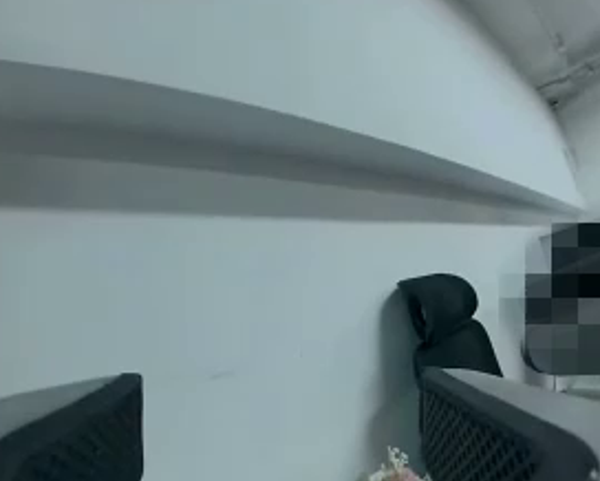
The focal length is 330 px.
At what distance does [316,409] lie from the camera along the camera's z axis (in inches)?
26.58

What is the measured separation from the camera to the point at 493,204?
5.440 ft

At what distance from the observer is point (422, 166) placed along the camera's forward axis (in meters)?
1.049

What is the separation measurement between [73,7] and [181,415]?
0.682 m

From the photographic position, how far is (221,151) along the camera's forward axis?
691mm

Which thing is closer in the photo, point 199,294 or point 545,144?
point 199,294

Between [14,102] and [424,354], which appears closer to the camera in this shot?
[14,102]

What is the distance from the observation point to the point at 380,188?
1.022 meters

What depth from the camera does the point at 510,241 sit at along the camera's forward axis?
1.684 m

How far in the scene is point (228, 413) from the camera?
1.844 feet

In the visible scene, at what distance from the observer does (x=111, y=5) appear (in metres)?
0.418

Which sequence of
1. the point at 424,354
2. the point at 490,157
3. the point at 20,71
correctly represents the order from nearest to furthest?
the point at 20,71, the point at 424,354, the point at 490,157

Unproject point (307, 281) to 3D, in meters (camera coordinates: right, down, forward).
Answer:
(0.018, 0.092, 0.749)

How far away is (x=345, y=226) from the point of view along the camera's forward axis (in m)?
0.875

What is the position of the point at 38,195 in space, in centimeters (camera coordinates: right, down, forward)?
(-42.2, -6.7, 45.0)

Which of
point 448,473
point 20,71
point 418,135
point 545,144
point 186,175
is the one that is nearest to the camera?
point 448,473

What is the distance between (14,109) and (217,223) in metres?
0.418

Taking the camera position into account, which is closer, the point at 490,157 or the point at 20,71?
the point at 20,71

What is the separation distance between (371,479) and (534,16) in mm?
4018

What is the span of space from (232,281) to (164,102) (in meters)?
0.350

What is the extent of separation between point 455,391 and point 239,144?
69.7cm

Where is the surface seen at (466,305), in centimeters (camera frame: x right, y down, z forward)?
(50.5, 20.3, 95.9)

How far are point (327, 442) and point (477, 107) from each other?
1546mm
